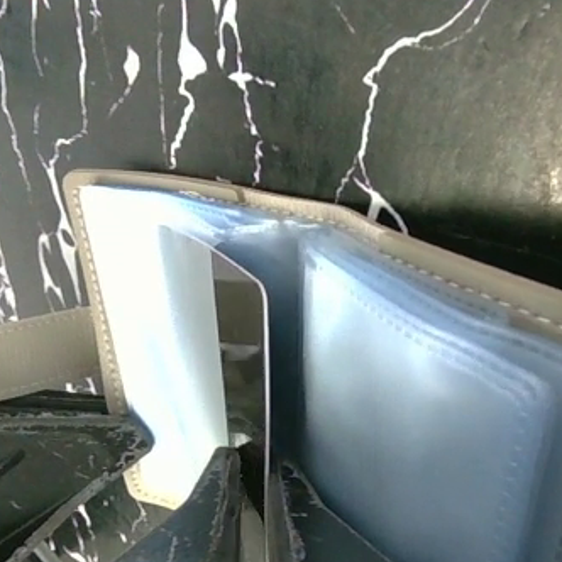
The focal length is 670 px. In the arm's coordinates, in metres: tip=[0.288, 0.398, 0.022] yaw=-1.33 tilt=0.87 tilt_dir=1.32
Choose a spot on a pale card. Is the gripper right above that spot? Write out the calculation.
Pale card: pixel (246, 349)
Spot straight below the gripper: (257, 467)
Error right in the image ≈ 0.000 m
Error up in the image ≈ 0.031 m
Image right, in the arm's axes = (cos(yaw), sin(yaw)) = (cos(-1.33), sin(-1.33)) = (0.238, -0.971)
Image up, in the arm's axes = (-sin(yaw), cos(yaw)) = (0.971, 0.238)
Move = error right · image right + error up · image up = 0.000 · (0.238, -0.971) + 0.031 · (0.971, 0.238) = (0.030, 0.007) m
Target = tip + move = (0.288, 0.398) + (0.030, 0.007) = (0.318, 0.405) m
Distance to move = √(0.030² + 0.007²) = 0.031 m
Lined up (within 0.02 m)? 0.031 ≥ 0.02, so no
